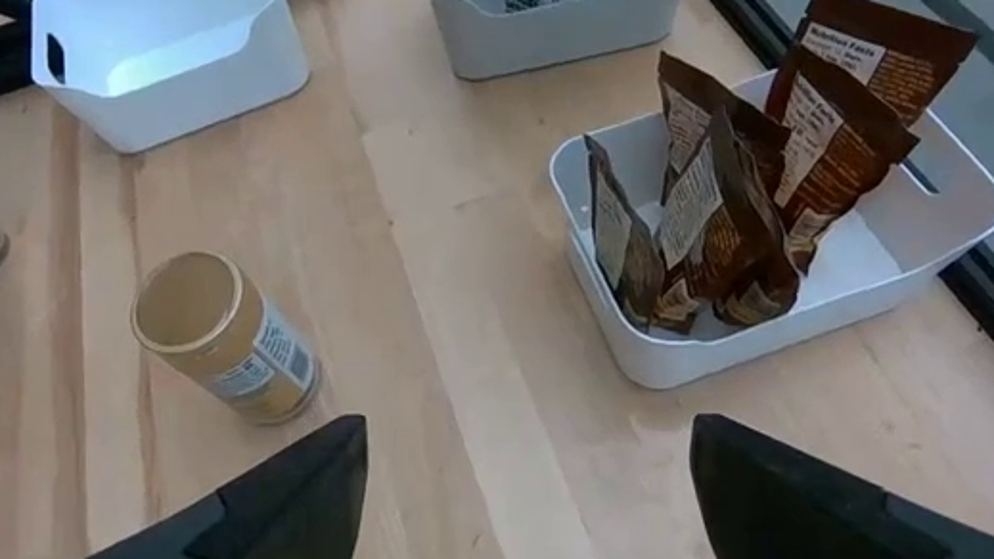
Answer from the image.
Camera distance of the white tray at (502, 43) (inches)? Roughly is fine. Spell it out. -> Eighteen inches.
